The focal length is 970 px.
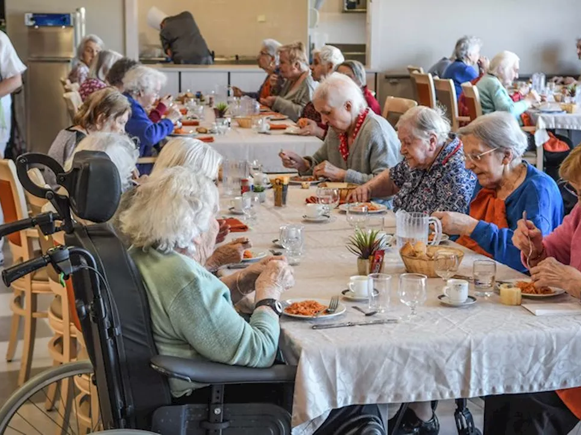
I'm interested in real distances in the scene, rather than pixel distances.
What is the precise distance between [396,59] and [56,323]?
8.88 m

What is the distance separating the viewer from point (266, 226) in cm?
350

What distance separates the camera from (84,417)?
3072 mm

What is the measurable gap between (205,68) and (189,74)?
7.4 inches

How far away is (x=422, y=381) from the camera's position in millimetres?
2231

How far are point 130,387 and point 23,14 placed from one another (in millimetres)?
8895

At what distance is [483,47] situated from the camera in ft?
39.4

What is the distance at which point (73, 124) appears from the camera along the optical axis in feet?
15.3

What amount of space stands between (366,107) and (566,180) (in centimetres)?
220

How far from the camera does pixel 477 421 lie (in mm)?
3434

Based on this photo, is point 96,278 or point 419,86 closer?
point 96,278

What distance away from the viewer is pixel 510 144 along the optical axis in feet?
10.4

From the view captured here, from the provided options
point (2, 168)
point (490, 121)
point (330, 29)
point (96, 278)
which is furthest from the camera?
point (330, 29)

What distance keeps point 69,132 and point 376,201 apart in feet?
4.86

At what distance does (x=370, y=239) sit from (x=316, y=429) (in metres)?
0.70

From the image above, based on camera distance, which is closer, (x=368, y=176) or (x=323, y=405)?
(x=323, y=405)

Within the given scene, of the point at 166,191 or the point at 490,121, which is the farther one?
the point at 490,121

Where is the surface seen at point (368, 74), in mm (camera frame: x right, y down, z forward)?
(935, -1713, 11630)

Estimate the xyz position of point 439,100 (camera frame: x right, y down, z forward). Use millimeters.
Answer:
(1334, -1056, 8725)

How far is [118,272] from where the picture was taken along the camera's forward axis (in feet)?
6.70

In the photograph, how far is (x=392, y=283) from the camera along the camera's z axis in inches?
106

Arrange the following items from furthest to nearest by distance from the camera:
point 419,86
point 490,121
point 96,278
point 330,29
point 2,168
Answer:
point 330,29, point 419,86, point 2,168, point 490,121, point 96,278

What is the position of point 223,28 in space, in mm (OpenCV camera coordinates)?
(-857, -2436, 12435)
